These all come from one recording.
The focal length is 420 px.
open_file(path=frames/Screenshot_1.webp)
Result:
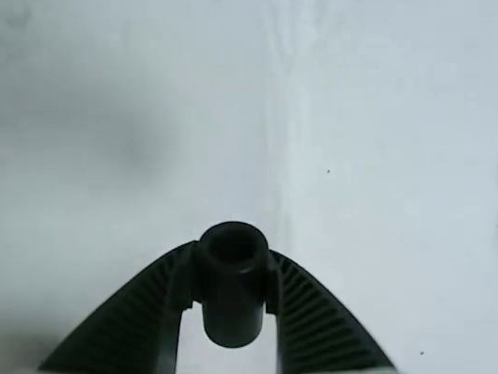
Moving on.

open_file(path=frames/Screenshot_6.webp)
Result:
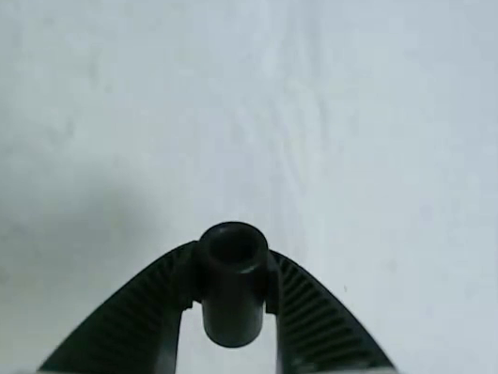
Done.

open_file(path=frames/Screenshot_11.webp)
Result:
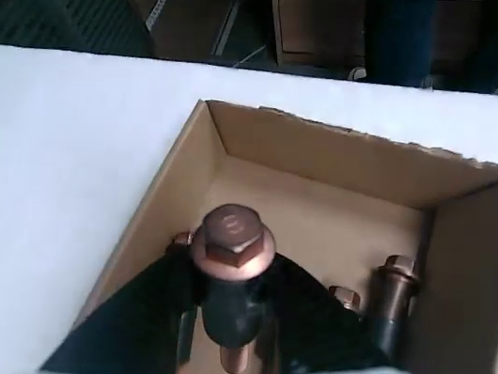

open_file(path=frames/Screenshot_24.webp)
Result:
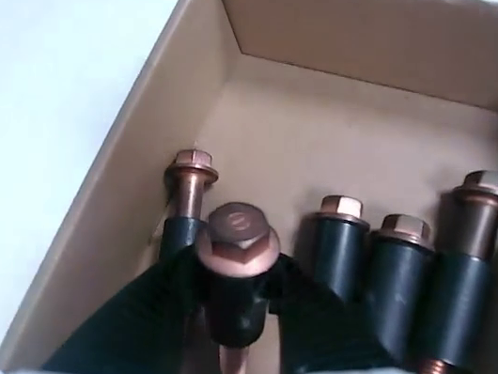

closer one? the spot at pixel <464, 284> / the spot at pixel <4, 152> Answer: The spot at pixel <464, 284>
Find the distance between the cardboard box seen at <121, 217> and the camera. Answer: Approx. 145 mm
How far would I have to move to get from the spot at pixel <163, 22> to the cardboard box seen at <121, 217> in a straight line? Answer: Approx. 124 mm
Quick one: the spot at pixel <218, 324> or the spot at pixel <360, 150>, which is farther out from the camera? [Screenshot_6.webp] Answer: The spot at pixel <360, 150>
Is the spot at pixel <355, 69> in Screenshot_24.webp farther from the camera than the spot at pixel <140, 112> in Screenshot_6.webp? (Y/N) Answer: N
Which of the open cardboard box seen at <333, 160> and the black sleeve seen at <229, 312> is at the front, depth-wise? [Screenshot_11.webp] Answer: The black sleeve
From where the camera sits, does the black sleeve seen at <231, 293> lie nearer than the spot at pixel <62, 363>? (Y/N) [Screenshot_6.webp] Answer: N
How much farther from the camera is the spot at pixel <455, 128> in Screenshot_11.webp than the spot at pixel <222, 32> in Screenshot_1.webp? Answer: 72 mm
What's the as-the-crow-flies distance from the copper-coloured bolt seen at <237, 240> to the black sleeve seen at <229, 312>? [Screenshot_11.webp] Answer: Approx. 28 mm
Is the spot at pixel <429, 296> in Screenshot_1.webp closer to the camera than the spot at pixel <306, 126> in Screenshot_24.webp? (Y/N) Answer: N
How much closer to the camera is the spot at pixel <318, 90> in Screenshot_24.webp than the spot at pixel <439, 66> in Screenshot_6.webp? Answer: 43 mm
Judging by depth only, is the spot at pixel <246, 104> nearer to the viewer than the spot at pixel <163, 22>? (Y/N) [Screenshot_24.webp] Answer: Y
